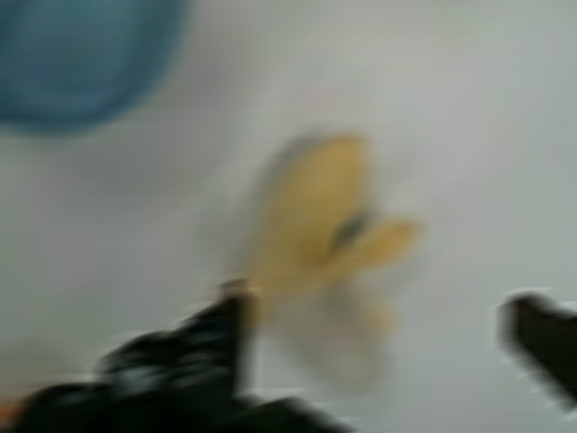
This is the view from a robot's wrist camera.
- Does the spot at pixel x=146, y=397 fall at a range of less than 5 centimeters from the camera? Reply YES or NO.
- NO
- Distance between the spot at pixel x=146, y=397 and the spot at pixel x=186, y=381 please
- 1.0 centimeters
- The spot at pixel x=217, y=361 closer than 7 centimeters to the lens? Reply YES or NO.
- NO
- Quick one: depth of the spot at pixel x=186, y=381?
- 10.1 centimeters
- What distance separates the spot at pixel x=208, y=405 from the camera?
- 9.5 centimeters
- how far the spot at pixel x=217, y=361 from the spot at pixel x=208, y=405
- 1.9 centimeters
